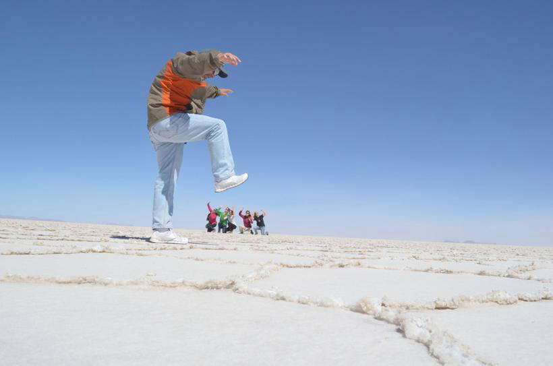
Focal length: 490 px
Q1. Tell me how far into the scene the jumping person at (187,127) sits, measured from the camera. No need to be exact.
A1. approx. 12 feet

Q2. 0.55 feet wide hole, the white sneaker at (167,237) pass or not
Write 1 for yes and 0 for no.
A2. 1

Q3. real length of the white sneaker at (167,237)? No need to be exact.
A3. approx. 1 foot

